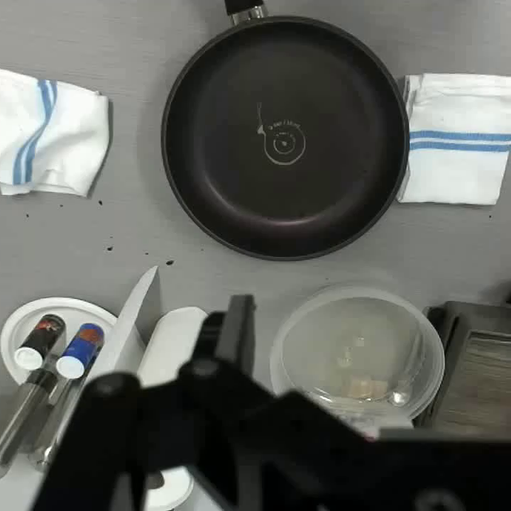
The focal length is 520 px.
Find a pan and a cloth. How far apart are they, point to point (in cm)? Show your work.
Pan: at (284, 130), depth ≈ 67.6 cm
Cloth: at (48, 128), depth ≈ 65.9 cm
Offset across the image ≈ 29.8 cm
Depth offset = 67.6 - 65.9 = 1.7 cm
Distance = sqrt(offset across the image^2 + depth offset^2) = sqrt(29.8^2 + 1.7^2) = 29.8 cm
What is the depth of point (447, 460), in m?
0.092
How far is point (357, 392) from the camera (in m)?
0.795
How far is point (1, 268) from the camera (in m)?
0.788
